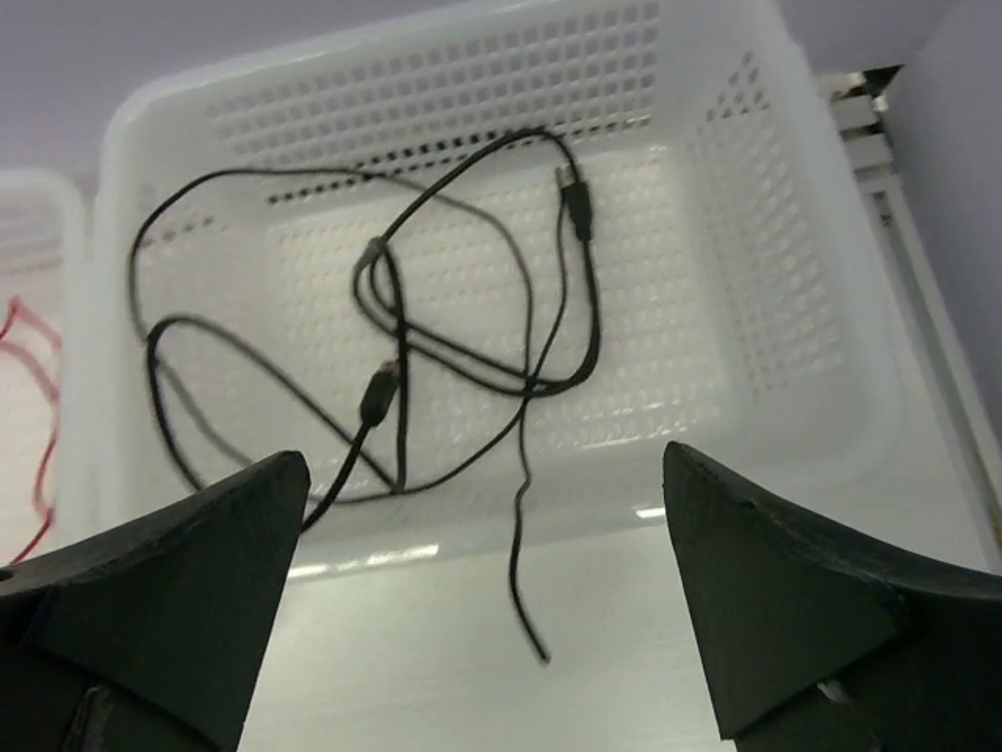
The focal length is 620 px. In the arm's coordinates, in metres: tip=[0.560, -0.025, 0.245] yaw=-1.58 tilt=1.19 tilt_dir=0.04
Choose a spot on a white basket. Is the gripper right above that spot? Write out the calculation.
White basket: at (746, 351)
Where the gripper would land: (527, 510)
Error right in the picture ≈ 0.116 m
Error up in the picture ≈ 0.092 m
Picture right, in the arm's axes = (cos(yaw), sin(yaw)) = (cos(-1.58), sin(-1.58)) = (-0.009, -1.000)
Picture up, in the arm's axes = (-sin(yaw), cos(yaw)) = (1.000, -0.009)
Move = error right * picture right + error up * picture up = 0.116 * (-0.009, -1.000) + 0.092 * (1.000, -0.009) = (0.091, -0.117) m
New position = tip + move = (0.560, -0.025) + (0.091, -0.117) = (0.651, -0.142) m
Distance to move = sqrt(0.091^2 + (-0.117)^2) = 0.148 m
Lined up (within 0.02 m)? 0.148 >= 0.02, so no
